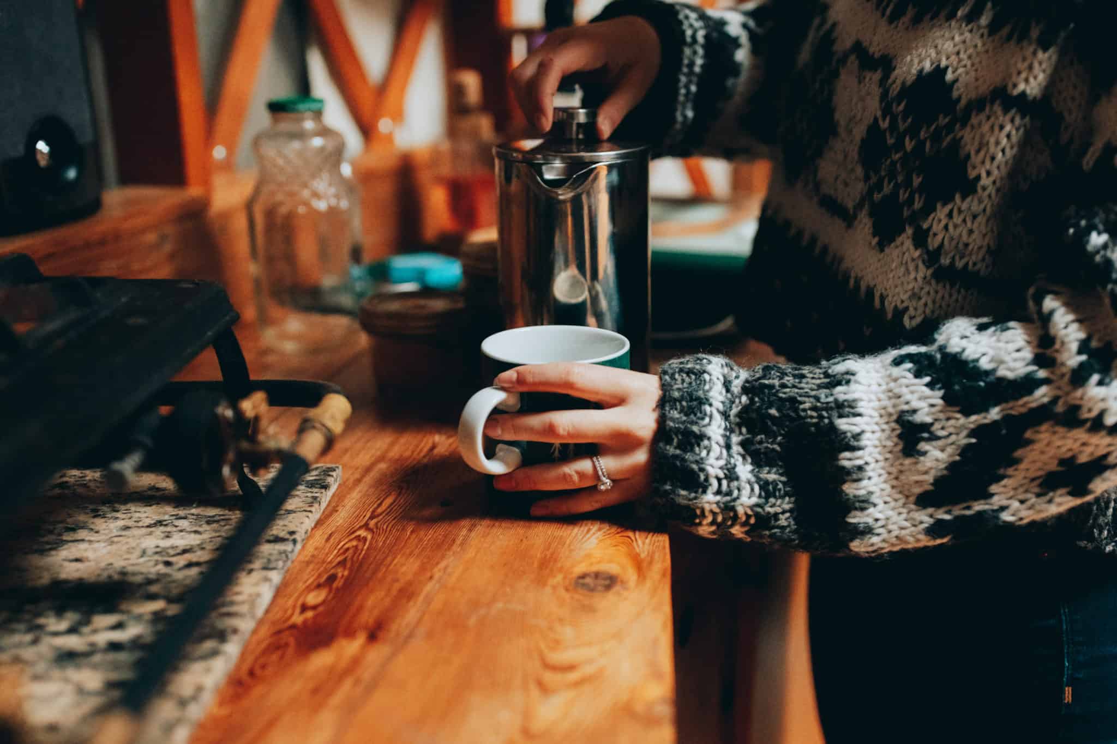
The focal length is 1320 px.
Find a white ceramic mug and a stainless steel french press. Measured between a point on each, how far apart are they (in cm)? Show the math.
White ceramic mug: pixel (532, 401), depth ≈ 72.7 cm
Stainless steel french press: pixel (575, 231), depth ≈ 80.8 cm
Difference across the image ≈ 10.6 cm
Depth difference = 80.8 − 72.7 = 8.1 cm
Total distance = √(difference across the image² + depth difference²) = √(10.6² + 8.1²) = 13.3 cm
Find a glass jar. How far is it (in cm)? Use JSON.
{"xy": [304, 231], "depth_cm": 118.1}
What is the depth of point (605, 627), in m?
0.64
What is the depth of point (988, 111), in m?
0.74
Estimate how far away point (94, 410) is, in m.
0.56
